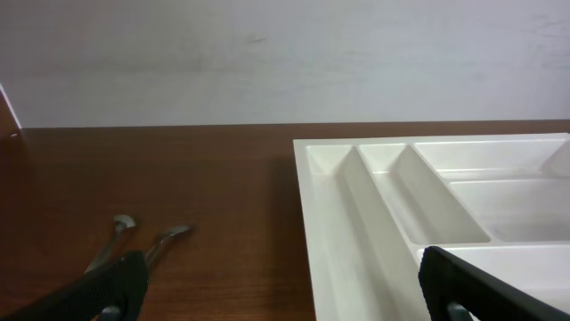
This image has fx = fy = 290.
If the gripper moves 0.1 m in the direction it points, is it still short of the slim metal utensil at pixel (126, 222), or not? yep
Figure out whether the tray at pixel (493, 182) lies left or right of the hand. right
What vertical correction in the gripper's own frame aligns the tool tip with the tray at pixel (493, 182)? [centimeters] down: 14.0 cm
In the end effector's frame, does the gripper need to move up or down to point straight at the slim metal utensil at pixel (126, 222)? down
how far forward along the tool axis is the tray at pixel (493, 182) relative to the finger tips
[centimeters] 29.4 cm
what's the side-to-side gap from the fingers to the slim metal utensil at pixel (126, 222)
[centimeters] left: 19.7 cm
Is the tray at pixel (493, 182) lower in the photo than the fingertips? nope
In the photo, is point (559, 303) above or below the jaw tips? below
